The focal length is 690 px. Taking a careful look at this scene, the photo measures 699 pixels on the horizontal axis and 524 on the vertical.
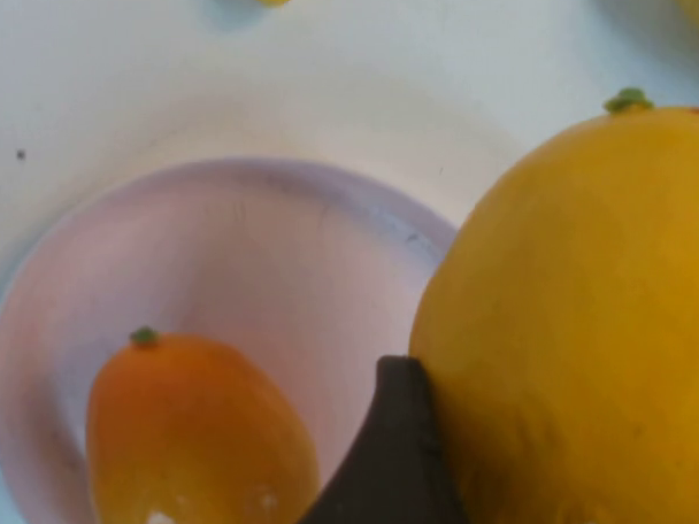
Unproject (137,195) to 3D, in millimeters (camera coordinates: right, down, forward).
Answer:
(-66, -21, 216)

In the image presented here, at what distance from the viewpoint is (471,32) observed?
0.672ft

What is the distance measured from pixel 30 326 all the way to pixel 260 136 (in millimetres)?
101

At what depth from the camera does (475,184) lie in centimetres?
21.5

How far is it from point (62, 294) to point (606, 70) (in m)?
0.185

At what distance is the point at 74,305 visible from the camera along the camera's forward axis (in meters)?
0.236

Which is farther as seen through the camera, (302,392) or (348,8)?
(302,392)

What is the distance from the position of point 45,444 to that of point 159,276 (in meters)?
0.075

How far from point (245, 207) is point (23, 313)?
8.3 centimetres

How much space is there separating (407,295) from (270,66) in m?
0.084

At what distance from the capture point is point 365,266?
224 mm

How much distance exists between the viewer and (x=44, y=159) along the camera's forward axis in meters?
0.231

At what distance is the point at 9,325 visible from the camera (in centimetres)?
23.2

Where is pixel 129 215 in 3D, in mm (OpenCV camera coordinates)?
(-70, -15, 222)

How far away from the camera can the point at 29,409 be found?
9.55 inches

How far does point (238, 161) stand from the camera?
0.685 ft

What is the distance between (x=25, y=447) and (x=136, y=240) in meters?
0.085

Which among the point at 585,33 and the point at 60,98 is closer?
the point at 585,33

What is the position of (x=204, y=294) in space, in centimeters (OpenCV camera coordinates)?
(-4.9, 1.1, 23.4)

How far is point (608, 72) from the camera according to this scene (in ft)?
0.665
